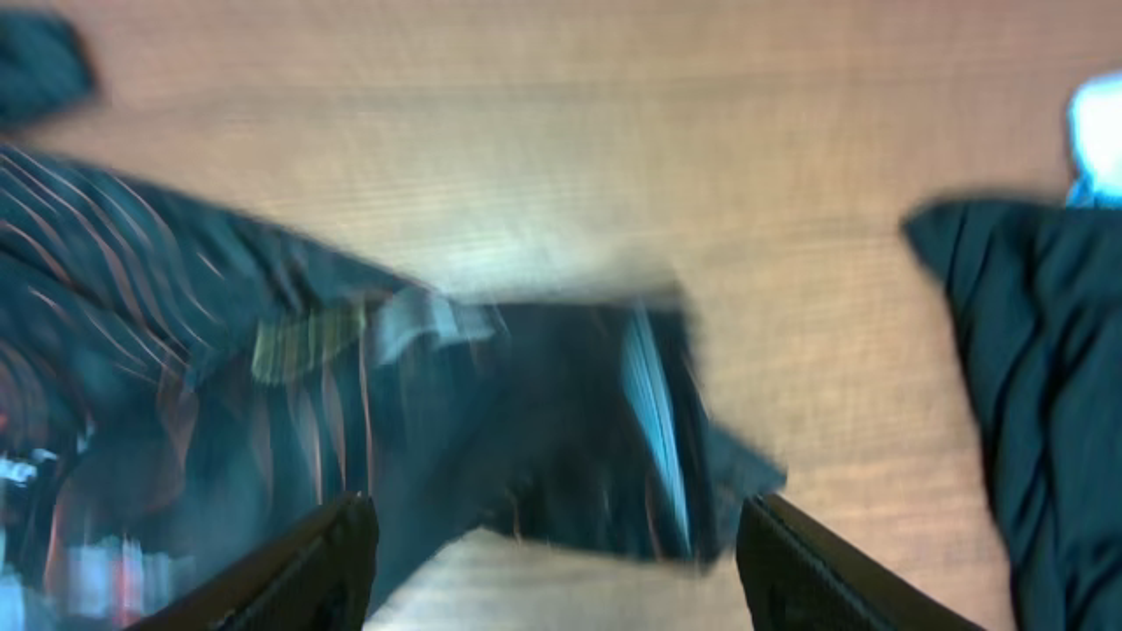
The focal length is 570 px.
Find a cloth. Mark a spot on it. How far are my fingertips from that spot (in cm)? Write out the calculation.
Where the fingertips would meet: pixel (554, 522), depth ~ 9.5 cm
Cloth: pixel (1022, 260), depth ~ 27.2 cm
Forward = object depth - fingertip depth = 27.2 - 9.5 = 17.7 cm
Right of the fingertips ~ 22.6 cm
Down from the fingertips ~ -6.1 cm
Total distance = sqrt(forward**2 + right**2 + down**2) = sqrt(17.7**2 + 22.6**2 + (-6.1)**2) = 29.3 cm
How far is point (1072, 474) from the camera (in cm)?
25.7
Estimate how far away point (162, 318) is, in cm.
25.1
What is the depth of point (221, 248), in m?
0.26
